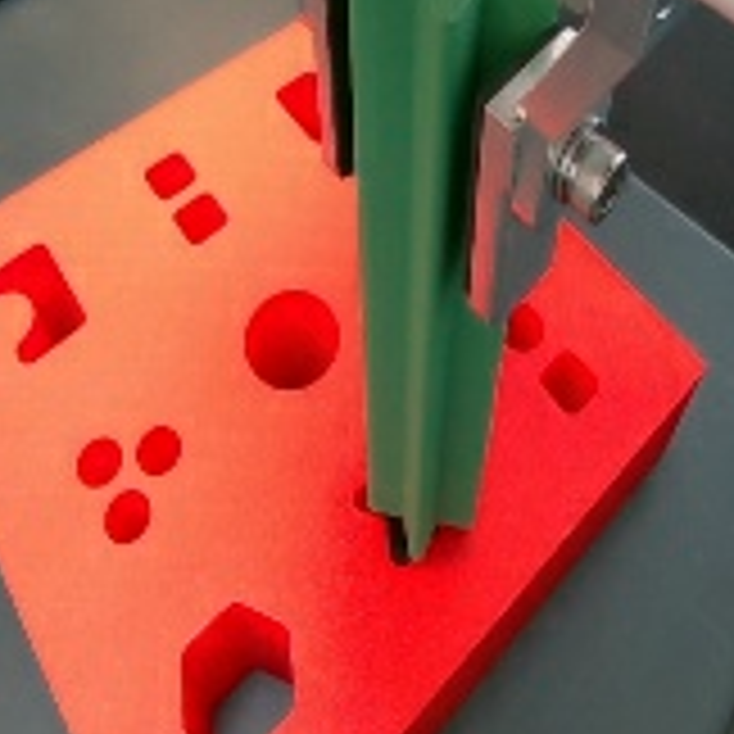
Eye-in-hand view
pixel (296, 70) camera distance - 0.338 meters
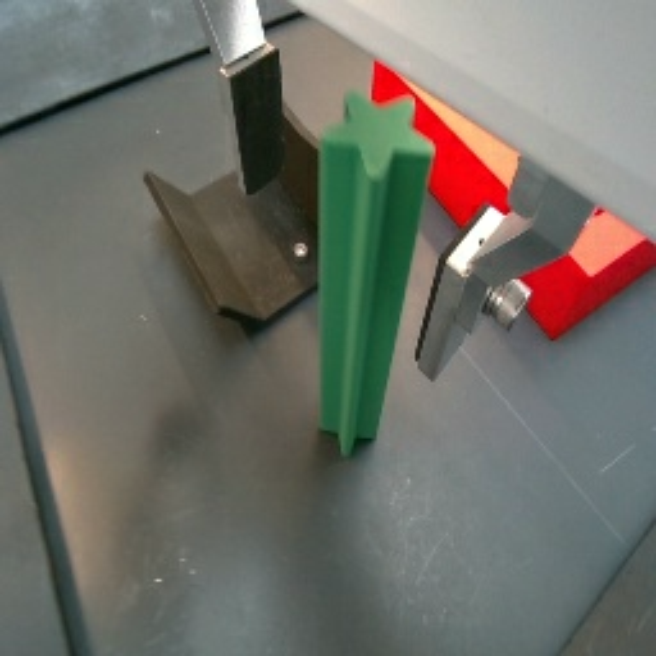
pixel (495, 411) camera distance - 0.247 meters
